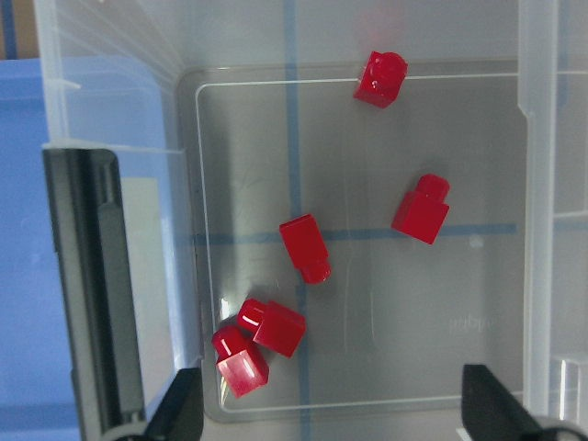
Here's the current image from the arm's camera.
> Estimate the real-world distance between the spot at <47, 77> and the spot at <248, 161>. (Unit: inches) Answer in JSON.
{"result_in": 7.6}
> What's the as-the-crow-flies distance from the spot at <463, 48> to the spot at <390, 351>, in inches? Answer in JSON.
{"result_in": 11.0}
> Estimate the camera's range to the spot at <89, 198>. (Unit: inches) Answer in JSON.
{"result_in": 8.4}
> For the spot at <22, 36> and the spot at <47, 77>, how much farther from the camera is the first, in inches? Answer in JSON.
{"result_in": 6.2}
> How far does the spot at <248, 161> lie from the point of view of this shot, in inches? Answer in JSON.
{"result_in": 15.0}
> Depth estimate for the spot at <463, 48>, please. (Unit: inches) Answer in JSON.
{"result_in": 14.2}
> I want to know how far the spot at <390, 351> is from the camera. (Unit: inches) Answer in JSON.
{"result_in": 15.9}
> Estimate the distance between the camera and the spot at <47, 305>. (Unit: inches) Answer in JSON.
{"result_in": 15.3}
